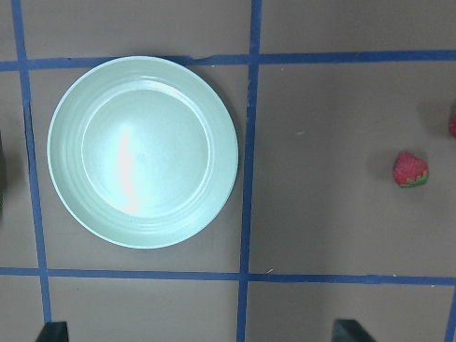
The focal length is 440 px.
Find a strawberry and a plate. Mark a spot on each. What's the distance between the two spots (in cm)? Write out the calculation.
Strawberry: at (410, 170), depth ≈ 43.1 cm
Plate: at (143, 140), depth ≈ 46.4 cm
Difference in the image plane ≈ 26.8 cm
Depth difference = 46.4 − 43.1 = 3.3 cm
Total distance = √(difference in the image plane² + depth difference²) = √(26.8² + 3.3²) = 27.0 cm
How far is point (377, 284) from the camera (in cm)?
49.4
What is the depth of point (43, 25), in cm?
44.6
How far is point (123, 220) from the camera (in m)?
0.49
